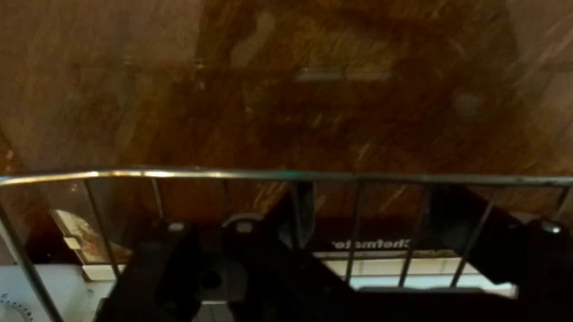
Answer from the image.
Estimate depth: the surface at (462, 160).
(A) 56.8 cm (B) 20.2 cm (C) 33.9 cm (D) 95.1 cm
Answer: B
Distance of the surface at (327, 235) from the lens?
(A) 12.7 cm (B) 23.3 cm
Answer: B
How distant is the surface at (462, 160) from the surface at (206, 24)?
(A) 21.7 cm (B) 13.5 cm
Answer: B
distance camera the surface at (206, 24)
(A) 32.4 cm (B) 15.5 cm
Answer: B
